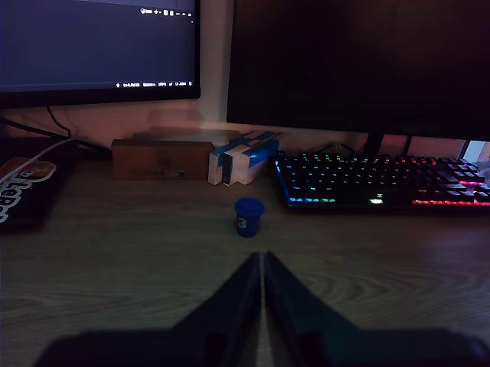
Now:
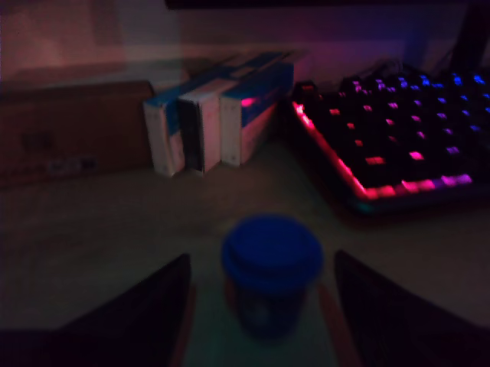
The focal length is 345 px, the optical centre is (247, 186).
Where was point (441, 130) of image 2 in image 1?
[330, 181]
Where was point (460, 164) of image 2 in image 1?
[330, 194]
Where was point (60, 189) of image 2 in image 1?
[169, 183]
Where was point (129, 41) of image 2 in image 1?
[203, 120]
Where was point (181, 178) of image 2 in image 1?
[219, 186]
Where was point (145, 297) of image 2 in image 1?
on the gripper
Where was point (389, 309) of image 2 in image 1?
on the gripper
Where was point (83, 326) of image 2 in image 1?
on the gripper
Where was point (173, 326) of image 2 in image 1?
on the gripper
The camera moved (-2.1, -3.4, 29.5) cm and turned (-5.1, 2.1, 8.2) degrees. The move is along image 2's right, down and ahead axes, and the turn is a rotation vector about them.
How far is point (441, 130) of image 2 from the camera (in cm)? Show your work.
In image 1: (330, 181)
Lens distortion: small
Without the rotation = (330, 181) rotated by (5.1, -2.1, -8.2) degrees = (314, 140)
Shift in x = 314 − 441 = -127 px
Pixels from centre = 314 − 247 = 67 px
Depth = (focal length × move right − pixels from centre × move ahead) ÷ shift = (345 × (-2.1) − 67 × 29.5) ÷ (-127) = (-724.5 − 1976.5) ÷ (-127) = -2701 ÷ (-127) = 21.3 cm
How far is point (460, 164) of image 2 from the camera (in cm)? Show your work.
In image 1: (330, 194)
Lens distortion: small
Without the rotation = (330, 194) rotated by (5.1, -2.1, -8.2) degrees = (315, 152)
Shift in x = 315 − 460 = -145 px
Pixels from centre = 315 − 247 = 68 px
Depth = (focal length × move right − pixels from centre × move ahead) ÷ shift = (345 × (-2.1) − 68 × 29.5) ÷ (-145) = (-724.5 − 2006) ÷ (-145) = -2730.5 ÷ (-145) = 18.8 cm
